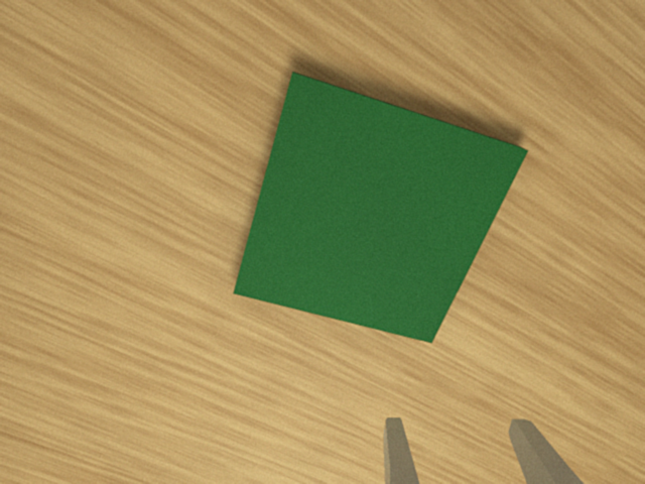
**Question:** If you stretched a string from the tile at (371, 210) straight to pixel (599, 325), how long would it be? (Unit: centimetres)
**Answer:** 14.8

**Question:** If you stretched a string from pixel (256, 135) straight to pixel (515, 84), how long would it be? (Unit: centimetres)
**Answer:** 11.4

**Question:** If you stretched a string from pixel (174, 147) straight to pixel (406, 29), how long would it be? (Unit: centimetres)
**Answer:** 11.0

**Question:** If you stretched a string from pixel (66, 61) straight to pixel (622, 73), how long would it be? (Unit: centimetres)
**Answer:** 23.3

